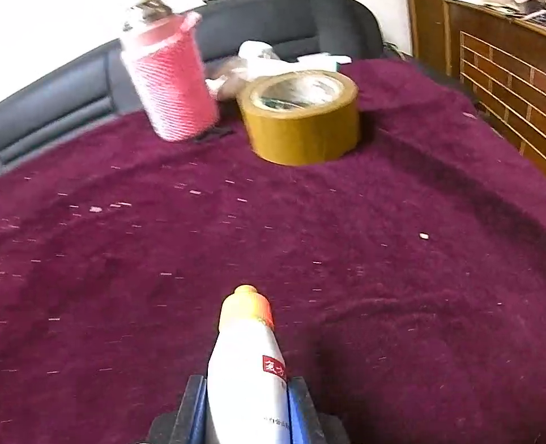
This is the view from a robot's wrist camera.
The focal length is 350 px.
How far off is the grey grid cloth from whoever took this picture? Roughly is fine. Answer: There isn't a grey grid cloth in this view.
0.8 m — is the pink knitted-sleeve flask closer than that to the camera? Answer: yep
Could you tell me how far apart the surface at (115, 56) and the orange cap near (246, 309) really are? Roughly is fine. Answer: Estimated: 1.38 m.
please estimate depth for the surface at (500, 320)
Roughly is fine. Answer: 0.16 m.
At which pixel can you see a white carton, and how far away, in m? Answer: I don't see the white carton anywhere in the frame.
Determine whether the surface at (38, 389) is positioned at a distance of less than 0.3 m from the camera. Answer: yep
